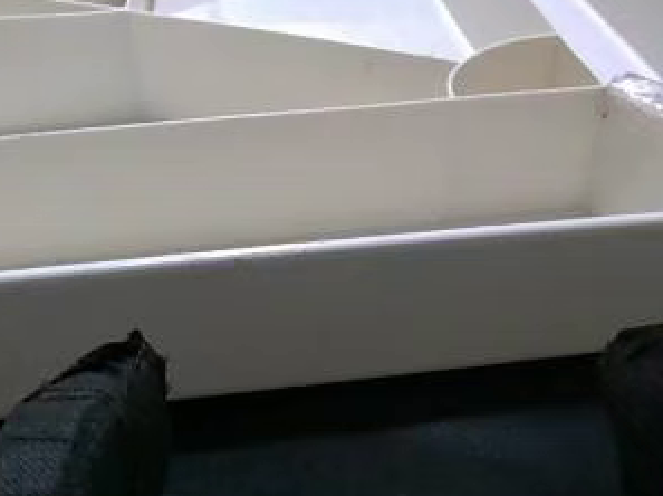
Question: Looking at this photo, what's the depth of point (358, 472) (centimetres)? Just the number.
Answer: 15.6

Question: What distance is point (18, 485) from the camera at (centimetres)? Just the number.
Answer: 7.0

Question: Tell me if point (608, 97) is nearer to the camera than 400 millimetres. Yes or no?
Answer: Yes.

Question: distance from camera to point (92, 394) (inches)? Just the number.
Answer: 3.3

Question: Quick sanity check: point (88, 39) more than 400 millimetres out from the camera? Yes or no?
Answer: No.

